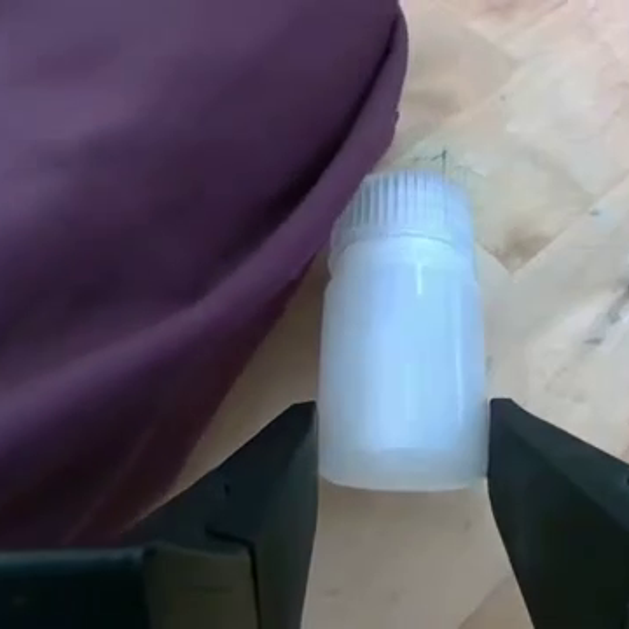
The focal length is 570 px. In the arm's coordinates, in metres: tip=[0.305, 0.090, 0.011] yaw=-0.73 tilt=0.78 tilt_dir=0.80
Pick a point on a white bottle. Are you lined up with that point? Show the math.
White bottle: at (395, 350)
Going straight down, the gripper lands at: (401, 418)
Offset right in the picture: about -0.002 m
Offset up in the picture: about 0.009 m
Picture right, in the arm's axes = (cos(yaw), sin(yaw)) = (cos(-0.73), sin(-0.73)) = (0.745, -0.667)
Picture up, in the arm's axes = (-sin(yaw), cos(yaw)) = (0.667, 0.745)
Move = offset right * picture right + offset up * picture up = -0.002 * (0.745, -0.667) + 0.009 * (0.667, 0.745) = (0.005, 0.008) m
Target = tip + move = (0.305, 0.090) + (0.005, 0.008) = (0.310, 0.098) m
Length of the move = sqrt(0.005^2 + 0.008^2) = 0.009 m
Lined up (within 0.02 m)? 0.009 < 0.02, so yes
